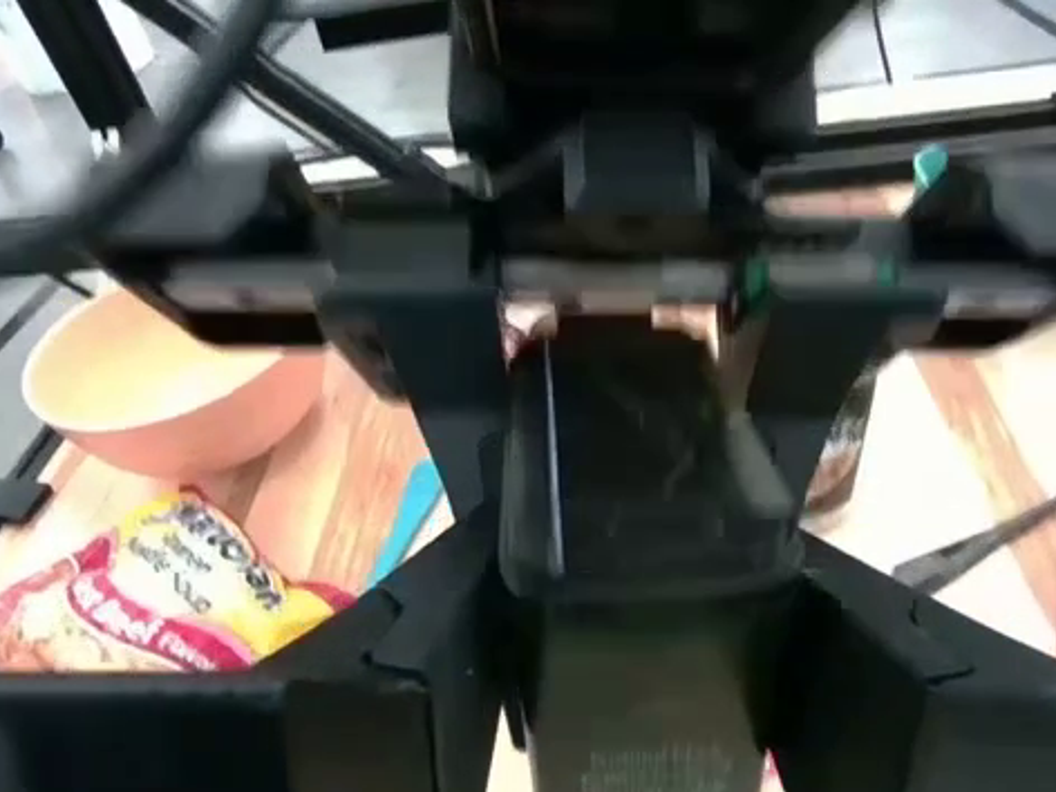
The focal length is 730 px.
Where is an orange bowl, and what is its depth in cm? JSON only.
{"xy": [229, 401], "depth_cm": 33.2}
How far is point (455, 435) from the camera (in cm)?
11.9
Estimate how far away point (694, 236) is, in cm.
12.4
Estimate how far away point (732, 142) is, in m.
0.122
